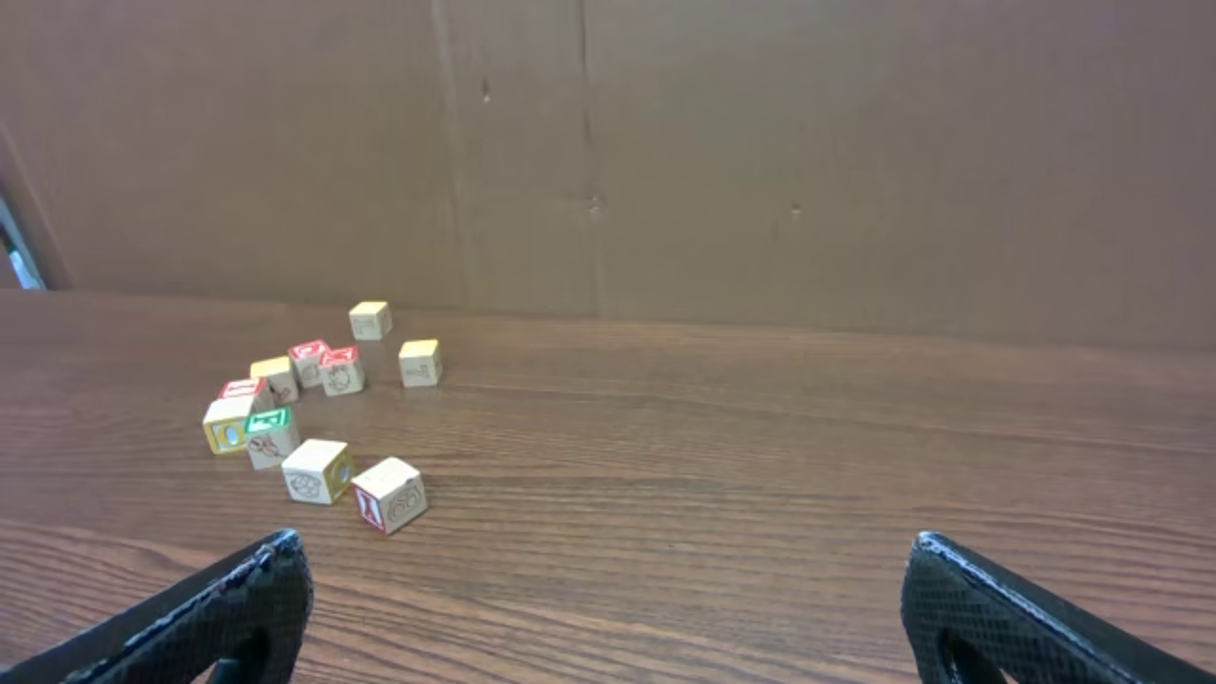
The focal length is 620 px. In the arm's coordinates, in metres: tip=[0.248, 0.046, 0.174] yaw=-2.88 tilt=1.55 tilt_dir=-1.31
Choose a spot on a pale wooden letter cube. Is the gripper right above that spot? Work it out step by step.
Pale wooden letter cube: pixel (390, 494)
Going straight down, the gripper lands: below the image
Error right in the image: about -0.133 m
Error up in the image: about 0.216 m
Image right, in the arm's axes = (cos(yaw), sin(yaw)) = (cos(-2.88), sin(-2.88)) = (-0.966, -0.259)
Image up, in the arm's axes = (-sin(yaw), cos(yaw)) = (0.259, -0.966)
Move = error right * image right + error up * image up = -0.133 * (-0.966, -0.259) + 0.216 * (0.259, -0.966) = (0.184, -0.174) m
New position = tip + move = (0.248, 0.046) + (0.184, -0.174) = (0.432, -0.128) m
Length of the move = sqrt(0.184^2 + (-0.174)^2) = 0.253 m
Lined up (within 0.02 m)? 0.253 >= 0.02, so no
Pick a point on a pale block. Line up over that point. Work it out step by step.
Pale block: pixel (318, 466)
Going straight down, the gripper lands: below the image
Error right in the image: about -0.188 m
Error up in the image: about 0.243 m
Image right, in the arm's axes = (cos(yaw), sin(yaw)) = (cos(-2.88), sin(-2.88)) = (-0.966, -0.259)
Image up, in the arm's axes = (-sin(yaw), cos(yaw)) = (0.259, -0.966)
Move = error right * image right + error up * image up = -0.188 * (-0.966, -0.259) + 0.243 * (0.259, -0.966) = (0.245, -0.186) m
New position = tip + move = (0.248, 0.046) + (0.245, -0.186) = (0.493, -0.140) m
Length of the move = sqrt(0.245^2 + (-0.186)^2) = 0.308 m
Lined up to begin with (within 0.02 m)? 0.308 >= 0.02, so no
